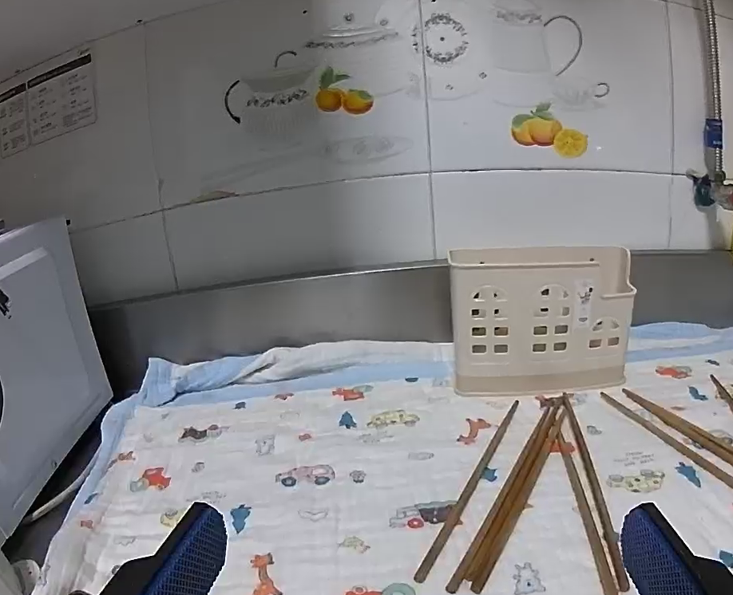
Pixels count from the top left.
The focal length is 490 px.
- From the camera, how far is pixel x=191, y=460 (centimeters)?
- 44 centimeters
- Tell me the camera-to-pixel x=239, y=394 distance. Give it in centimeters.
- 56 centimeters
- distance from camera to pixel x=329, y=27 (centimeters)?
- 52 centimeters
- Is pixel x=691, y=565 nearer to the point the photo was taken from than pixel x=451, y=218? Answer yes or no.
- Yes
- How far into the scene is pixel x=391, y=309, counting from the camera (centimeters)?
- 59 centimeters
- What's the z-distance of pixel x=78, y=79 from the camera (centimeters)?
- 52 centimeters
